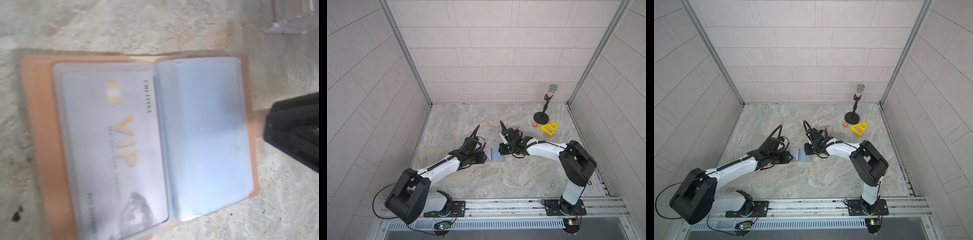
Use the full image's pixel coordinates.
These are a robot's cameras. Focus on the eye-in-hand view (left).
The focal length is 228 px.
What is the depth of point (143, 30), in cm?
13.9
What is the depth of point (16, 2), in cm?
10.8
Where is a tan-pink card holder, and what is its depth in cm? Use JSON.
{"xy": [41, 139], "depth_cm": 11.2}
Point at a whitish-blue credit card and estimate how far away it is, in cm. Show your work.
Location: (206, 135)
Endpoints: (196, 58), (213, 211)
Size in pixels = sqrt((213 - 196)^2 + (211 - 58)^2) = 154 px
Physical size ≈ 9.6 cm
Distance from the camera = focal length * physical size / size in pixels = 228 * 9.6 / 154 = 14.2 cm
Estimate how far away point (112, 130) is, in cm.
12.3
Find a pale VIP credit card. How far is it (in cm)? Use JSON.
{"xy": [113, 153], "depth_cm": 12.4}
